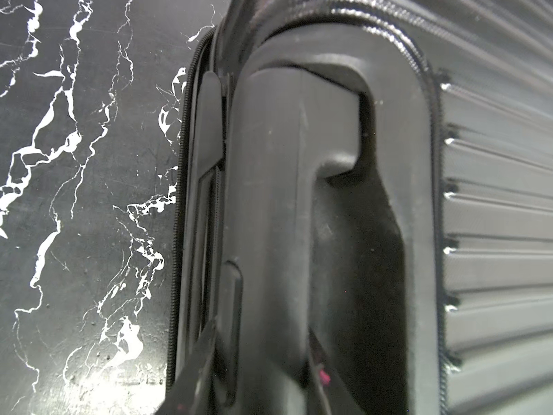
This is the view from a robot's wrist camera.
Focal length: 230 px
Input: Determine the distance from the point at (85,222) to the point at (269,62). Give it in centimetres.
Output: 23.6
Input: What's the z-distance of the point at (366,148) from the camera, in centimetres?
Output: 8.7
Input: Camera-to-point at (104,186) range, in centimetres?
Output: 22.0
